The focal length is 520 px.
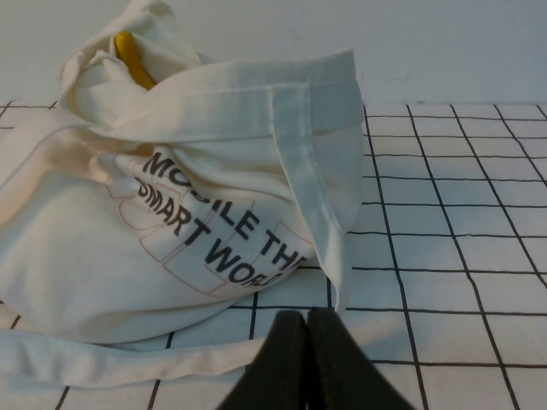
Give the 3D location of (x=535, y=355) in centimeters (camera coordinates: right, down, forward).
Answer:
(14.6, 8.4, 28.6)

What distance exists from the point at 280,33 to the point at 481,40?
0.19m

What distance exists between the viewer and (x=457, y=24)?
0.48 meters

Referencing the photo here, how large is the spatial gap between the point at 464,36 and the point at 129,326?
0.41 metres

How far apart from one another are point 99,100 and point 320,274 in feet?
0.57

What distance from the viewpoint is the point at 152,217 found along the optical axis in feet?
0.89

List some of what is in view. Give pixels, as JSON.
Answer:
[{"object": "bag", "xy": [101, 228]}]

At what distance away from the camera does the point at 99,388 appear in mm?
268

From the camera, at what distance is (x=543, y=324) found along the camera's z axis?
30.2 centimetres

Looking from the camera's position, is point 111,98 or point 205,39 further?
point 205,39

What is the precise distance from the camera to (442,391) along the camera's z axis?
0.329 feet

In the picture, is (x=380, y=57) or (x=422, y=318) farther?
(x=380, y=57)

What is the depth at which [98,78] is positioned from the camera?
1.033 feet

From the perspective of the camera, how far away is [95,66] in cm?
31.6

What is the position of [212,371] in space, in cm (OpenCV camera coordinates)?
(-3.2, 8.7, 27.0)

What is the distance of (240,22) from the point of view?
478 mm

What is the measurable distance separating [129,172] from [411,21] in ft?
1.07

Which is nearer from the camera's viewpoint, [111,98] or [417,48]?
[111,98]
